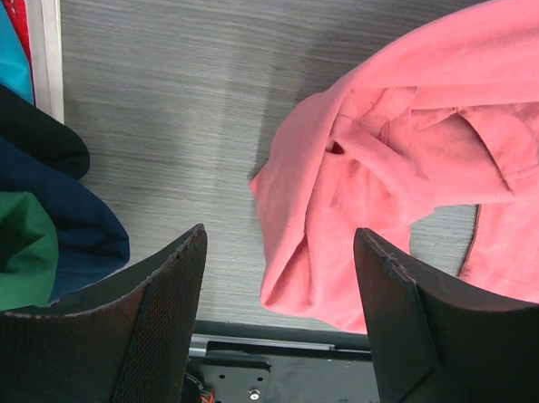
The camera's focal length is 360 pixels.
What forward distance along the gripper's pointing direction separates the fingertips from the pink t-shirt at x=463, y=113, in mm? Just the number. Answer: 126
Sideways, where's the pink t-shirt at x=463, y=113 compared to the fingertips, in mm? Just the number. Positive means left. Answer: -131
